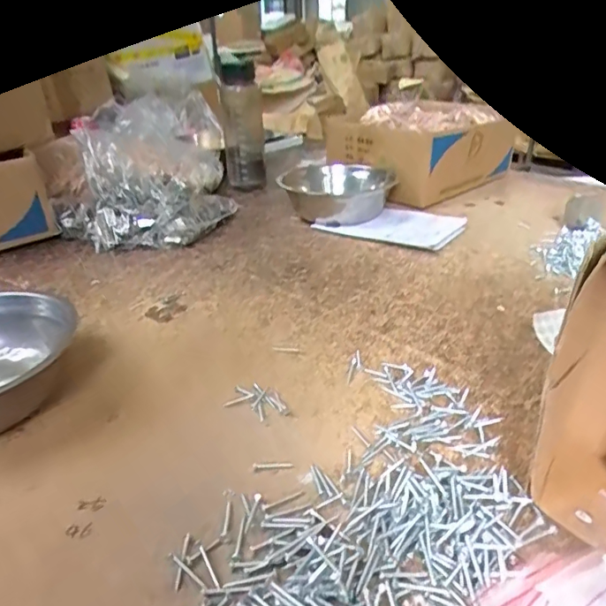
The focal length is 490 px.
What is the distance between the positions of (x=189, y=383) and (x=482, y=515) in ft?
0.917

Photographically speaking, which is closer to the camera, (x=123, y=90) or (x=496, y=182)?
(x=496, y=182)

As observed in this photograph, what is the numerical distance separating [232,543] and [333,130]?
82.4 cm

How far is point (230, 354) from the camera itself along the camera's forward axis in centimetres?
52.4

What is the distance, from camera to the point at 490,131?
946 mm

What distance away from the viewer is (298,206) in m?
0.861

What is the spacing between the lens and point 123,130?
2.943ft

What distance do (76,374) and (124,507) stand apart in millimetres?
170

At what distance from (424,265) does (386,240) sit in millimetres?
98

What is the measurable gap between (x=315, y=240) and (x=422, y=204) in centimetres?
24.2

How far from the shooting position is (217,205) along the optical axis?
89.5cm

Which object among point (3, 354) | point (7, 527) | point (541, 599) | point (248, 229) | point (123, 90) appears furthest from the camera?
point (123, 90)

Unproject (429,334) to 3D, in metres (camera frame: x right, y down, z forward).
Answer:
(0.142, 0.035, 0.554)

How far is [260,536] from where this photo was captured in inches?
13.18

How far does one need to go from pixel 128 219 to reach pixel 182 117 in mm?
914

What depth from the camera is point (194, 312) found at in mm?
607

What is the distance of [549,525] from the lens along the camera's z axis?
334mm

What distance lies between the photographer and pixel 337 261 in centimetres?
72.8

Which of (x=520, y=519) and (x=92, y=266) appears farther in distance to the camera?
(x=92, y=266)

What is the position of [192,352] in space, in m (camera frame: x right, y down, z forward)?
(-0.118, 0.052, 0.527)

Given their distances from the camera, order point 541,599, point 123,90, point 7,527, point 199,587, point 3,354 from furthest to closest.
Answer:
1. point 123,90
2. point 3,354
3. point 7,527
4. point 199,587
5. point 541,599

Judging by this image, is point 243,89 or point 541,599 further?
point 243,89

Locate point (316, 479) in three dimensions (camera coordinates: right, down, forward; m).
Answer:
(0.010, 0.134, 0.375)
